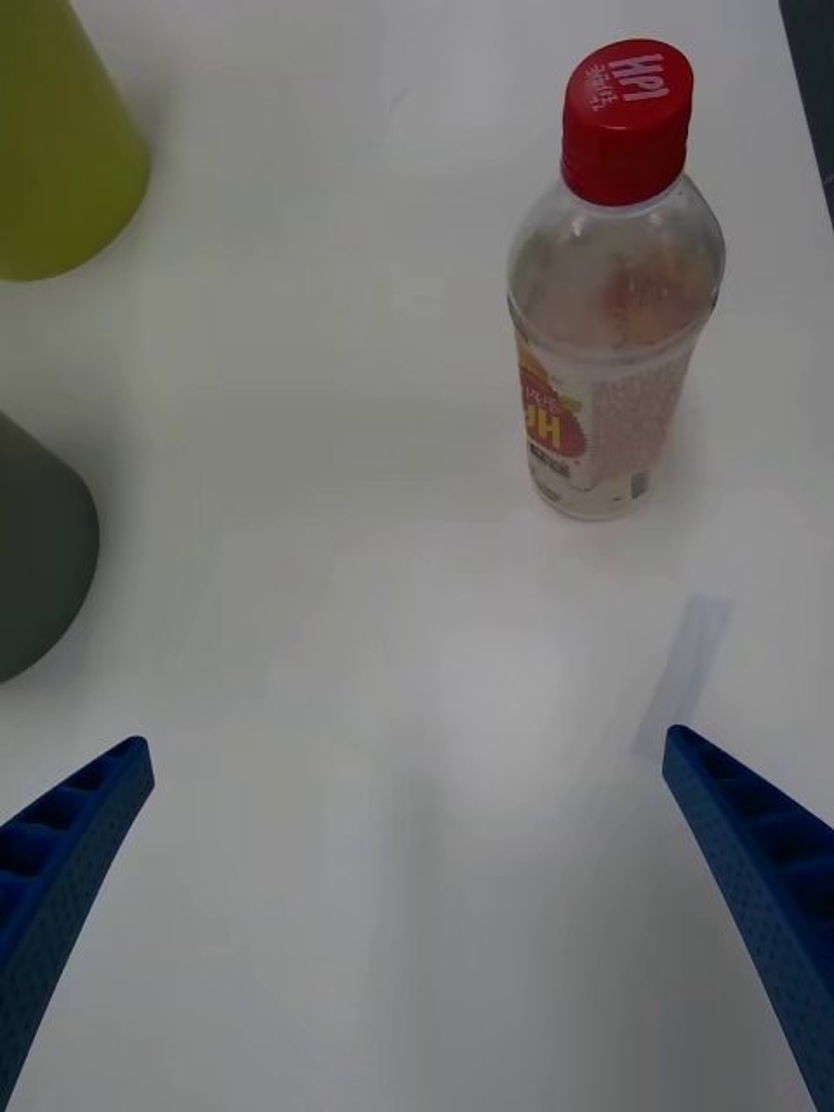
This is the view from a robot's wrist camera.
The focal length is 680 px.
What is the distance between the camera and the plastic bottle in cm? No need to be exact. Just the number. 20
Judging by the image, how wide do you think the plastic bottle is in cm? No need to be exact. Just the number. 6
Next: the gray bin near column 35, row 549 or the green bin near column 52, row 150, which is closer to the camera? gray bin
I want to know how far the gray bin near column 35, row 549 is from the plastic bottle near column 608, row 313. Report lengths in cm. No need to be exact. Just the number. 30
